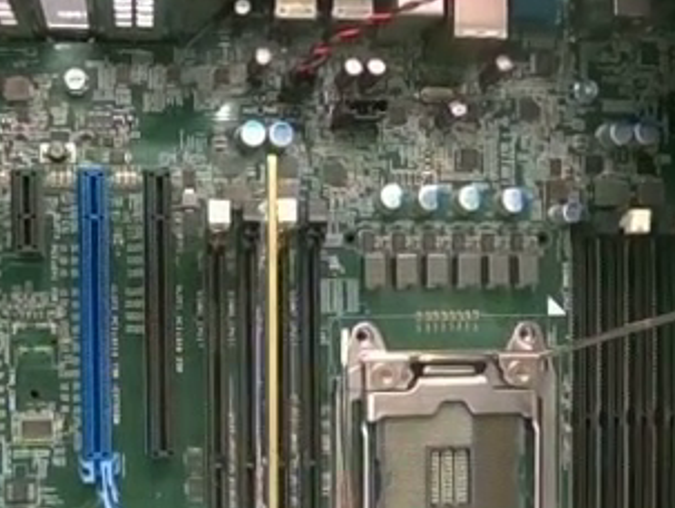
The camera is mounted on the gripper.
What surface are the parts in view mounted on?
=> A green circuit board
Need depth of the bare CPU socket at pixel (451, 464) from the camera. [millimeters] Leave out the unit.
=> 293
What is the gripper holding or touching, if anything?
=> No gripper is visible
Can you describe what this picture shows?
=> It is a view of a green computer motherboard with a metal-framed CPU socket, long black slots, a blue slot, small round capacitors and a red and black twisted wire.
